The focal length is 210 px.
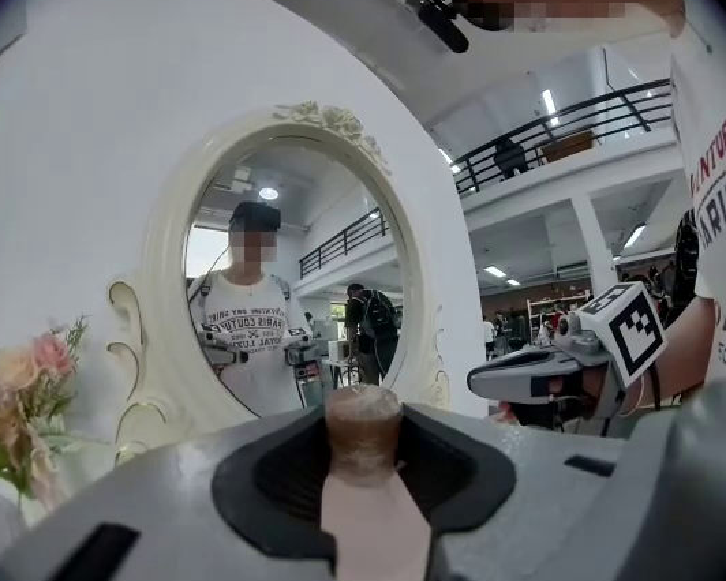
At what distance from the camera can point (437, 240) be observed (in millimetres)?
634

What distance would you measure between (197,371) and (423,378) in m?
0.432

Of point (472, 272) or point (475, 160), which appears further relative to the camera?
point (475, 160)

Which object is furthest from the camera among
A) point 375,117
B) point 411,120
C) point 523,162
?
point 523,162

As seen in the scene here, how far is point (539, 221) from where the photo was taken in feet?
8.096

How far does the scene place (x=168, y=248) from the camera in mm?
179

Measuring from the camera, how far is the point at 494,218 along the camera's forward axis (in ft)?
8.084

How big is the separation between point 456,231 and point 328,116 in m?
0.666

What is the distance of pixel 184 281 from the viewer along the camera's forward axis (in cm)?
19.8

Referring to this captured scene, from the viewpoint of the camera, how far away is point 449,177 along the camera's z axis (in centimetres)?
99.8

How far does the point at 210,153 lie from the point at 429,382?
604 millimetres

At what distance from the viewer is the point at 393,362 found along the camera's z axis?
1.466ft

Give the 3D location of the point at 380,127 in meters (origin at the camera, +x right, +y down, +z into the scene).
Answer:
(0.056, -0.510, 0.558)

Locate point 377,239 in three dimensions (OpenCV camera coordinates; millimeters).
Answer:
(35, -124, 492)

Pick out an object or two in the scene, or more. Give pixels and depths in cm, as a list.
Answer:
- small container (365, 431): 8.4 cm

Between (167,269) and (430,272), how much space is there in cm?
53.4

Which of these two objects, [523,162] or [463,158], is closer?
[523,162]

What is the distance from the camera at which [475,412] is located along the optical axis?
2.180 feet
